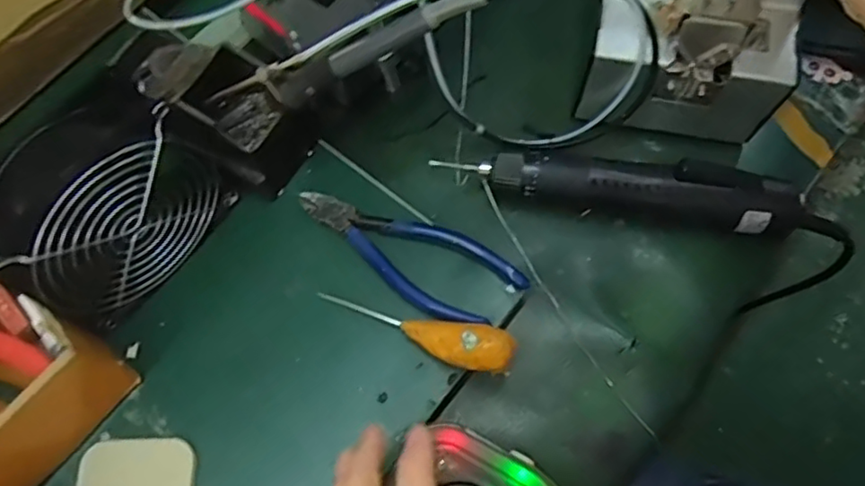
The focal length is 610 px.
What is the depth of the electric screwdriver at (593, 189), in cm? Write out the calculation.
Opposite edges: (429, 160), (804, 220)
Physical size across the line of sight ~ 25.8 cm
Size in the image = sqrt((804 - 429)**2 + (220 - 160)**2) = 380 px
Depth = focal length * physical size / size in the image = 610 * 25.8 / 380 = 41.4 cm
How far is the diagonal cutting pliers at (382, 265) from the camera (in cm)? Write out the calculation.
Opposite edges: (314, 192), (514, 291)
Physical size across the line of sight ~ 14.4 cm
Size in the image = sqrt((514 - 314)**2 + (291 - 192)**2) = 223 px
Depth = focal length * physical size / size in the image = 610 * 14.4 / 223 = 39.4 cm
